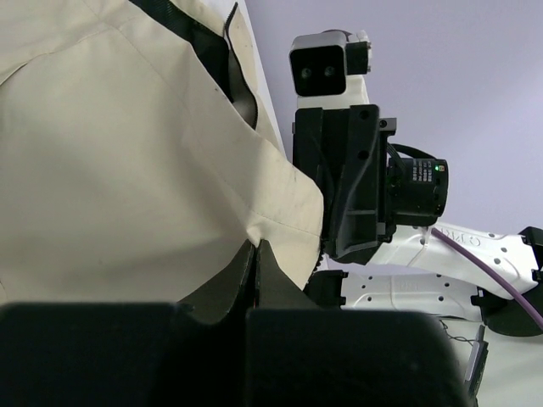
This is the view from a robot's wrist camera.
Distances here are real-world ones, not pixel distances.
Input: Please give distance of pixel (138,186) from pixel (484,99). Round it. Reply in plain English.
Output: The estimated distance from pixel (484,99) to pixel (138,186) is 0.65 meters.
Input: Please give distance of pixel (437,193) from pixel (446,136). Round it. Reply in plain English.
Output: The estimated distance from pixel (446,136) to pixel (437,193) is 0.41 meters.
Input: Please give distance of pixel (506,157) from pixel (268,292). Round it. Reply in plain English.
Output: The estimated distance from pixel (268,292) to pixel (506,157) is 0.73 meters.
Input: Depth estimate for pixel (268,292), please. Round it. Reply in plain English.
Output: Looking through the camera, pixel (268,292) is about 0.09 meters away.
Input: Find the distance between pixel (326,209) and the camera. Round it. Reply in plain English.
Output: Seen from the camera, pixel (326,209) lies at a depth of 0.22 meters.
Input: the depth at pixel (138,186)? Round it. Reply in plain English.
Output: The image puts pixel (138,186) at a depth of 0.20 meters.
